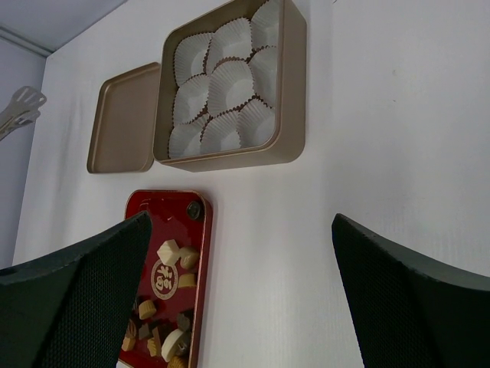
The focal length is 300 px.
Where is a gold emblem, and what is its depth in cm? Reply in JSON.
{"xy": [164, 275], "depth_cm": 41.2}
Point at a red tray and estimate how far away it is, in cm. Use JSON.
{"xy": [165, 206], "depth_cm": 43.4}
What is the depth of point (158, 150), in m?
0.387
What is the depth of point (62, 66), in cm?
74.4
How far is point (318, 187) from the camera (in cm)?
30.6
